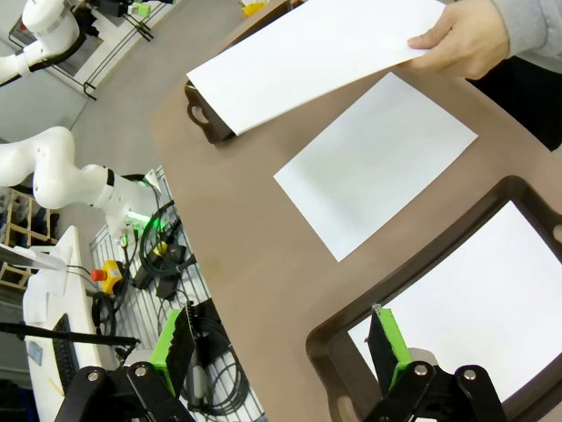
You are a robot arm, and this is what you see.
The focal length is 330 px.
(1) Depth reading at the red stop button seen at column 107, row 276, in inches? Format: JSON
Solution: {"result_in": 34.7}
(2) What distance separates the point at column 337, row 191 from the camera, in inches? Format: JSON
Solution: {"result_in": 20.7}
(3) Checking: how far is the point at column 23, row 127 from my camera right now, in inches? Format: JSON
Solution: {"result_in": 125.8}
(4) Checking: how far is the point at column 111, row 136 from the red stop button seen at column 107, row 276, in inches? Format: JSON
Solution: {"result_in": 93.9}
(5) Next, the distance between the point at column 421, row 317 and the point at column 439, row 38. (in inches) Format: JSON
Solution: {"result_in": 13.4}
